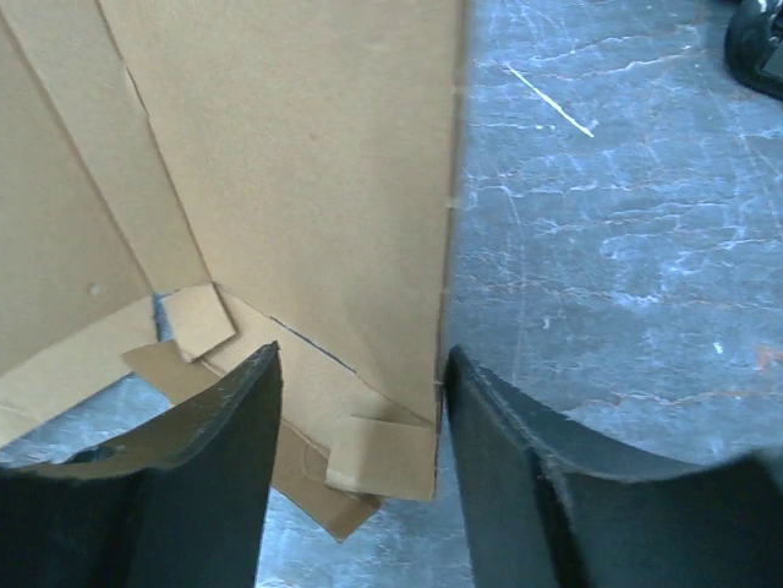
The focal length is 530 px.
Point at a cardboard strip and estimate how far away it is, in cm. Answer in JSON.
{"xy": [77, 366], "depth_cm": 23.9}
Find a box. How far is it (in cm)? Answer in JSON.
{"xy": [124, 150], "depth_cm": 20.1}
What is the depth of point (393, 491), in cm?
18.6
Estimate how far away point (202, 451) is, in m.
0.08
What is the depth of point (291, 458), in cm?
21.8
